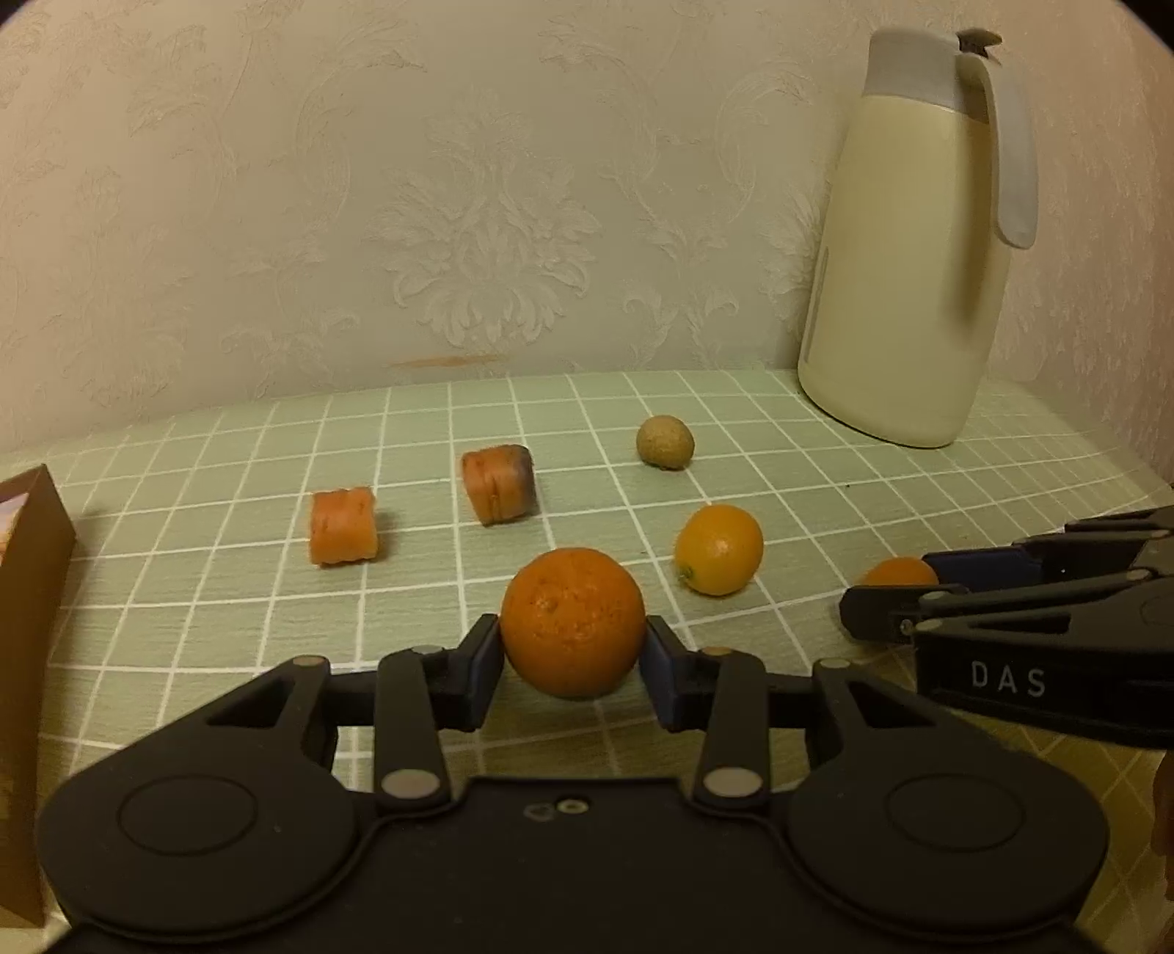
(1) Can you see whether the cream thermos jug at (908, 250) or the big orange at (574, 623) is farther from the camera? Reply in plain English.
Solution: As for the cream thermos jug at (908, 250) and the big orange at (574, 623), the farther away is the cream thermos jug.
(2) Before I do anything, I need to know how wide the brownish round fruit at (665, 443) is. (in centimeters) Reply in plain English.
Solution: The brownish round fruit at (665, 443) is approximately 2.9 cm in width.
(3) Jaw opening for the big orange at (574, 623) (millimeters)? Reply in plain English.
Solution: Measured across, the big orange at (574, 623) comes to 39 mm.
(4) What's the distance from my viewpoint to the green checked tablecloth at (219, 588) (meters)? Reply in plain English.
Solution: In camera coordinates, the green checked tablecloth at (219, 588) has a depth of 0.189 m.
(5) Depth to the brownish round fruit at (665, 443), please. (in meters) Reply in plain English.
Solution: Relative to the camera, the brownish round fruit at (665, 443) sits at a depth of 0.260 m.
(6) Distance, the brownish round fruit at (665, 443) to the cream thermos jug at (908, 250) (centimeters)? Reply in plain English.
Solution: The 3D distance between the brownish round fruit at (665, 443) and the cream thermos jug at (908, 250) comes to 18.5 cm.
